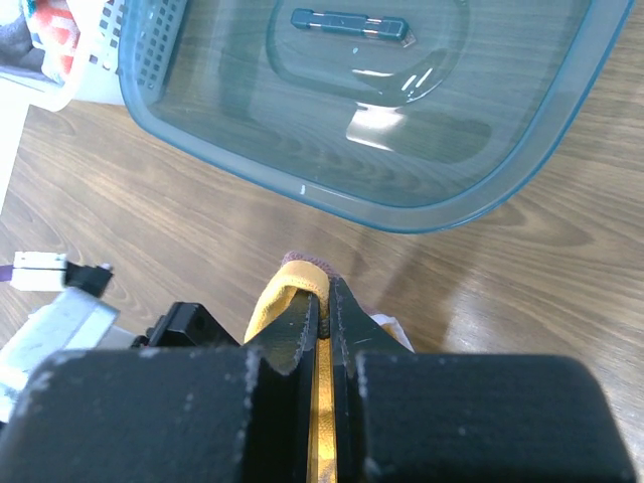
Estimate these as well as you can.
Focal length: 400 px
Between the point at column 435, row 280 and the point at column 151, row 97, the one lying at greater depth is the point at column 151, row 97.
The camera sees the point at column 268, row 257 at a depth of three hundred thirty-four millimetres.
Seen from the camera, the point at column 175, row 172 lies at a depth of four hundred nine millimetres.
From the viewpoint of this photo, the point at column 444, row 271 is two hundred fifty-five millimetres away.
